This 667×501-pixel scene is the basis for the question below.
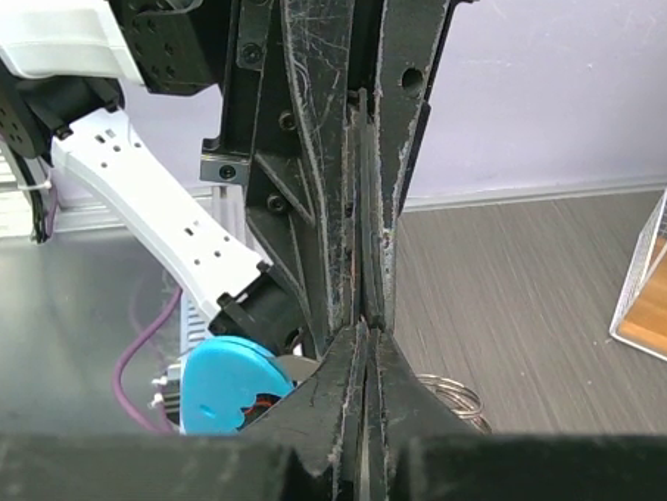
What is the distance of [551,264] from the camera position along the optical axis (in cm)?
71.3

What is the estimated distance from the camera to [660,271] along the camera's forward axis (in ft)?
2.256

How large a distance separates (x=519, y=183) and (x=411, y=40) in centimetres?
75.6

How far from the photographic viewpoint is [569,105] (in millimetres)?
786

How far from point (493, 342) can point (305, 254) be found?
0.494 meters

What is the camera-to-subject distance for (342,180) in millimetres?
163

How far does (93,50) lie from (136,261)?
1.234 ft

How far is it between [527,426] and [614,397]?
0.351 feet

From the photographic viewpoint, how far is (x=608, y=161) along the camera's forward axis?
87.1 cm

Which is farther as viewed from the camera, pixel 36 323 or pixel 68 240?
pixel 68 240

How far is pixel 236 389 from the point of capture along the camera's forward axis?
0.189m

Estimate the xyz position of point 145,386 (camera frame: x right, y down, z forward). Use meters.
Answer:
(-0.190, 0.139, 0.593)

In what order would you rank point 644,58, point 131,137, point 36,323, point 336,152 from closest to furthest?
point 336,152 < point 131,137 < point 36,323 < point 644,58

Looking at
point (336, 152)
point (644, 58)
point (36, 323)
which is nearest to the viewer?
point (336, 152)

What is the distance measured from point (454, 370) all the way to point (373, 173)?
0.481 meters

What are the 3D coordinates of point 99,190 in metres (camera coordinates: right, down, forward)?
(-0.194, -0.049, 0.495)

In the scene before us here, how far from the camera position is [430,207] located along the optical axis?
78.9cm

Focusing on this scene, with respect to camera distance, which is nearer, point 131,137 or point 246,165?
point 246,165

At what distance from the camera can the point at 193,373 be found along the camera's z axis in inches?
7.64

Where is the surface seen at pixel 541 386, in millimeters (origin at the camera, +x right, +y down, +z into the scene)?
(221, 145, 592)

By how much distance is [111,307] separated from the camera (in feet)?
2.173

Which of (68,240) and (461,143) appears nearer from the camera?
(68,240)

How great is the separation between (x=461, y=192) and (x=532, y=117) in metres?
0.146
